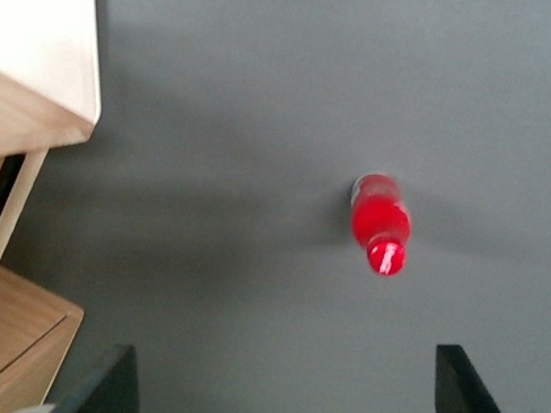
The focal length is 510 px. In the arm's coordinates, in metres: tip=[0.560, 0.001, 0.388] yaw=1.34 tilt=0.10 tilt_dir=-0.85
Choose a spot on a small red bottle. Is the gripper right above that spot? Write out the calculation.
Small red bottle: pixel (380, 222)
Spot straight below the gripper: (327, 150)
Gap right in the image ≈ 0.048 m
Gap up in the image ≈ -0.037 m
Image right, in the arm's axes = (cos(yaw), sin(yaw)) = (cos(1.34), sin(1.34)) = (0.229, 0.973)
Image up, in the arm's axes = (-sin(yaw), cos(yaw)) = (-0.973, 0.229)
Move = gap right × image right + gap up × image up = 0.048 × (0.229, 0.973) + (-0.037) × (-0.973, 0.229) = (0.047, 0.038) m
Target = tip + move = (0.560, 0.001) + (0.047, 0.038) = (0.607, 0.039) m
Distance to move = √(0.047² + 0.038²) = 0.060 m
Lined up (within 0.02 m)? 0.060 ≥ 0.02, so no
